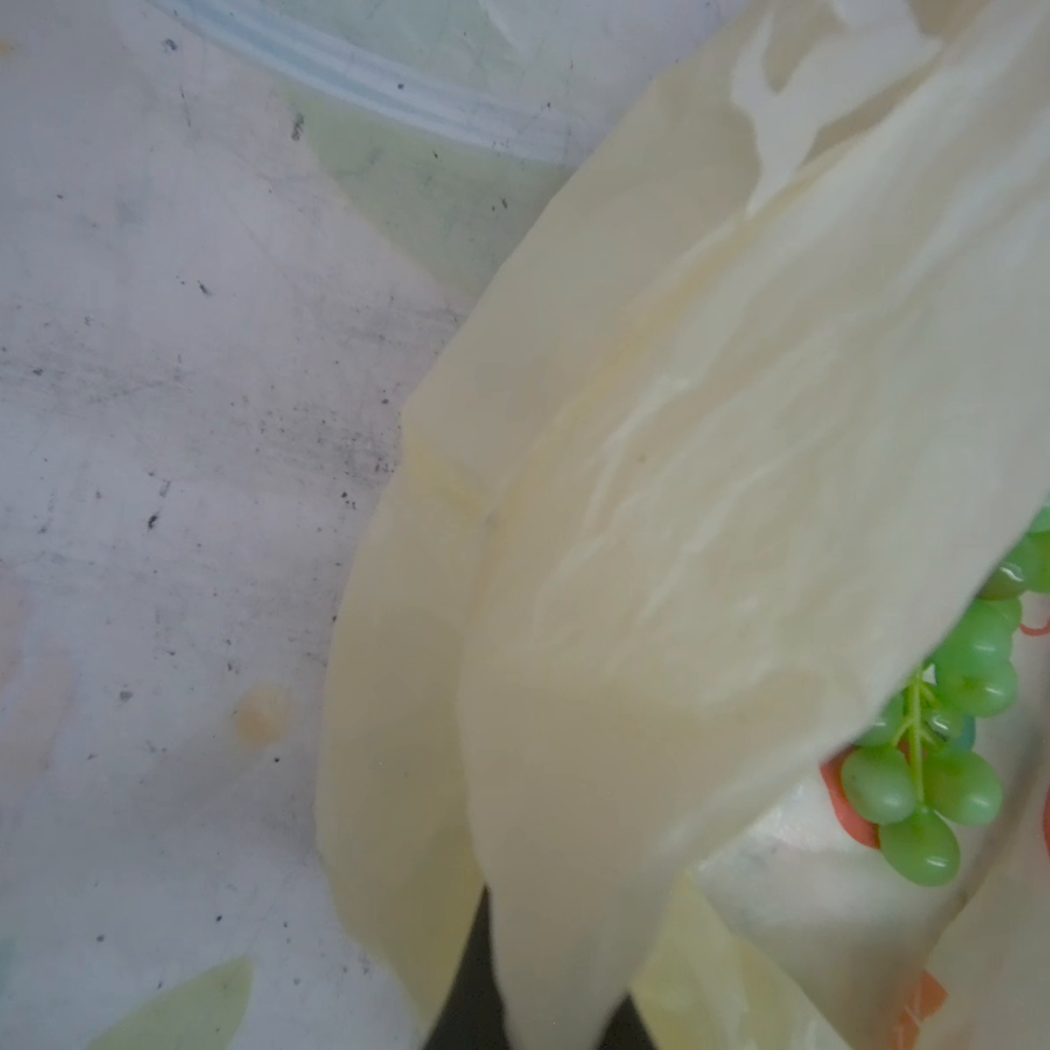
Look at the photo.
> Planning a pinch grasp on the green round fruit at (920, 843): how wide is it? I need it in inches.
0.7
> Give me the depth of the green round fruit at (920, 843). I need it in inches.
6.2
